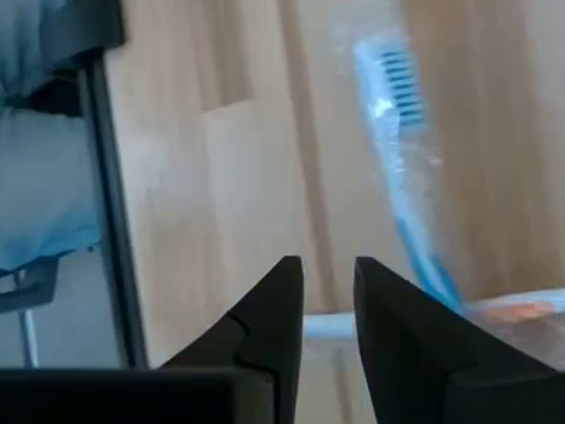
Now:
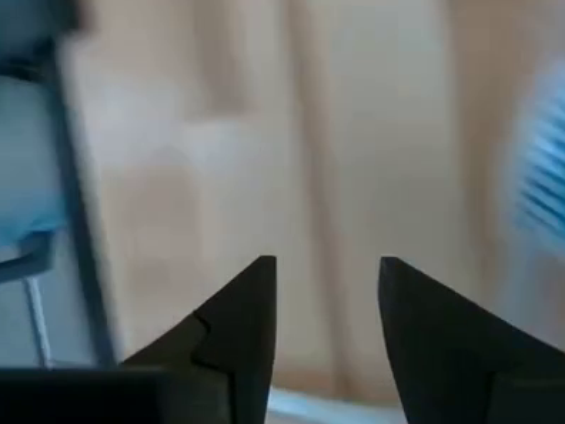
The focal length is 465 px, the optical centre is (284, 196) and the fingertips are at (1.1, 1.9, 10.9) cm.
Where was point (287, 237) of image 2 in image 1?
[288, 217]
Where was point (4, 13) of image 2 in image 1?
[53, 33]
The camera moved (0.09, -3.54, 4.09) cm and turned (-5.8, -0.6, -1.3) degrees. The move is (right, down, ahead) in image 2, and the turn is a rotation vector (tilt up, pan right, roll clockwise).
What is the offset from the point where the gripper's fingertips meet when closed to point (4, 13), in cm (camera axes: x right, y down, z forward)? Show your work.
In image 1: (53, 33)
Lens distortion: small
Without the rotation = (53, 33) rotated by (5.8, 0.6, 1.3) degrees = (54, -26)
Shift in x = 54 - 4 = 50 px
Pixels from centre = 54 - 284 = -230 px
Depth = (focal length · move right - pixels from centre · move ahead) / shift = (465 · 0.09 - (-230) · 4.09) / 50 = (41.85 - (-940.7)) / 50 = 982.55 / 50 = 19.7 cm
Right of the camera ≈ -12.0 cm
Down from the camera ≈ -7.9 cm
From the fingertips = (right, down, depth) - fingertips = (-12.0, -7.9, 19.7) - (1.1, 1.9, 10.9) = (-13.1, -9.8, 8.8) cm
Would the fingertips close on that exact spot? no
